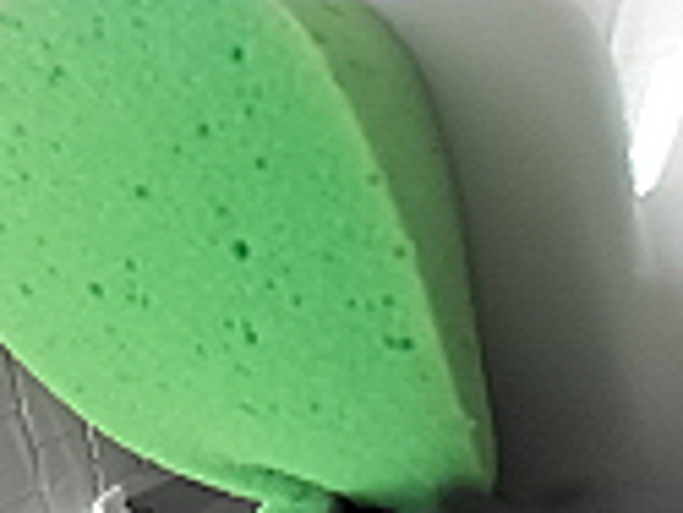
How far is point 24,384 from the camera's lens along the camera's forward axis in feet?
2.054

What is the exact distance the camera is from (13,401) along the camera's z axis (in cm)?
62.6

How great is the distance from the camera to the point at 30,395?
639 millimetres

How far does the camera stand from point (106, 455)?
756mm

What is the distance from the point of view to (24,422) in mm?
646
